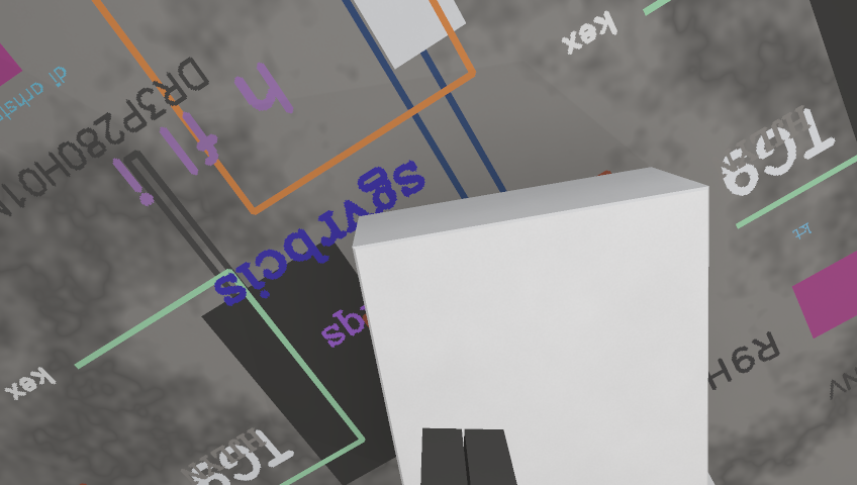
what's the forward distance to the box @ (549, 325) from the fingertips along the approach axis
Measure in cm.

About 4 cm

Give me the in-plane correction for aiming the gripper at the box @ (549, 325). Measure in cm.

3 cm to the right, then 2 cm up

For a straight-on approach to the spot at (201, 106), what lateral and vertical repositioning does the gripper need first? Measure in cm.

9 cm to the left, then 10 cm up

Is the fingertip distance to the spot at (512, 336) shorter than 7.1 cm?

Yes

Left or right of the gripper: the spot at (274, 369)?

Left

